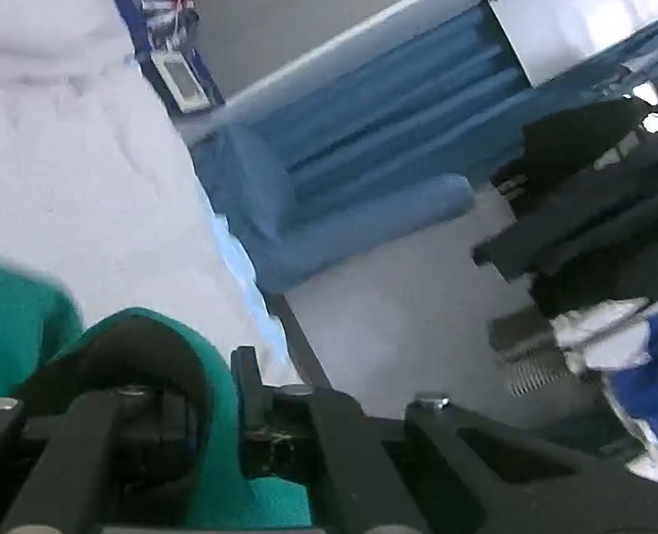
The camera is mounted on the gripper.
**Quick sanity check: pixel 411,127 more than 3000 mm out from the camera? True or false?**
false

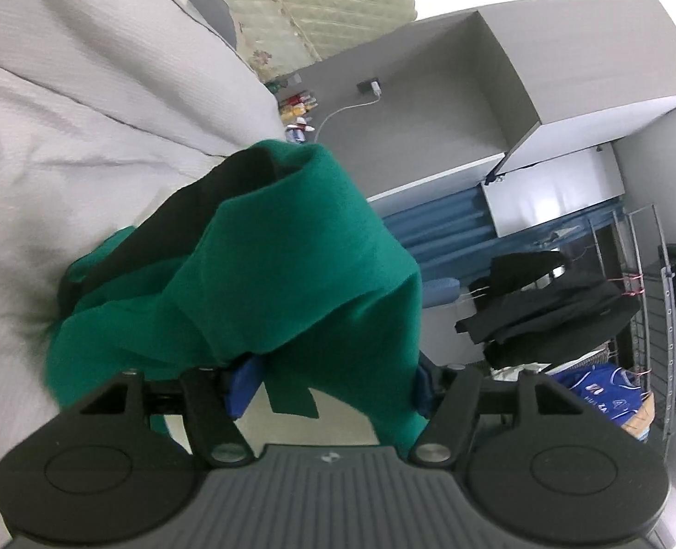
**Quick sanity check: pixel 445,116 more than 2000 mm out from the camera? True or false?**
false

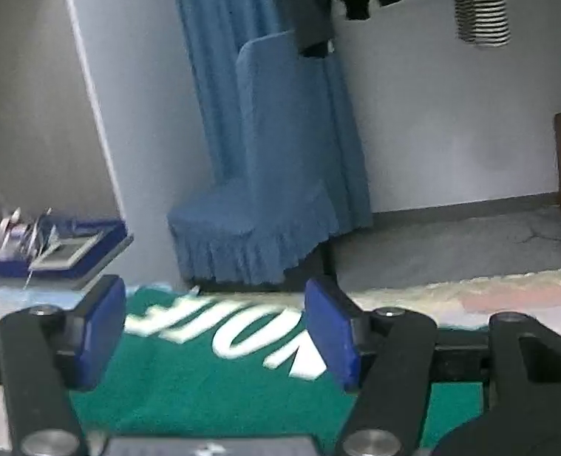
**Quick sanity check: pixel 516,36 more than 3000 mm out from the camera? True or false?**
false

